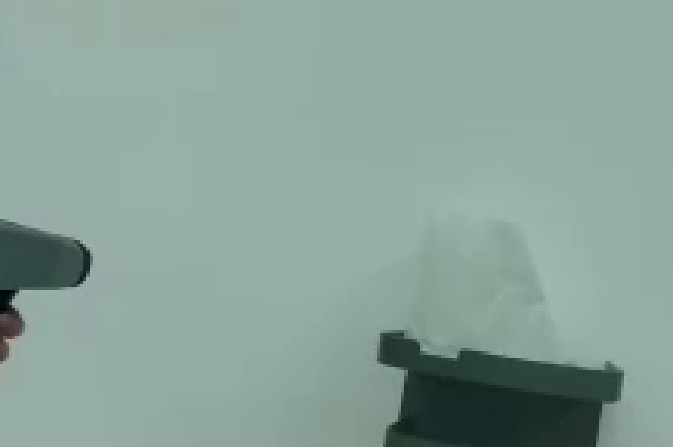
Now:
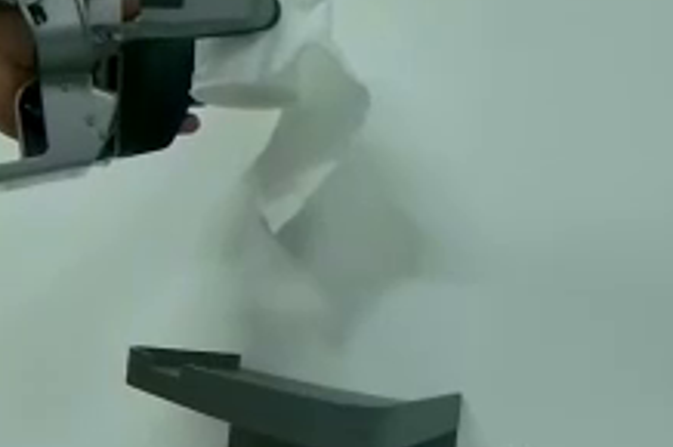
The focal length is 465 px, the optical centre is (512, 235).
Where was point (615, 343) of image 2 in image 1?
out of view
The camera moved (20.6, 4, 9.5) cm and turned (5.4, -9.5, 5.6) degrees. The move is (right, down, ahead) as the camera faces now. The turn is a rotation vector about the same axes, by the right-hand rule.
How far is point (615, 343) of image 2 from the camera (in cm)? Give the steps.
Same point in image 1: out of view, so can't triangulate
Depth by eye ≈ 26.3 cm
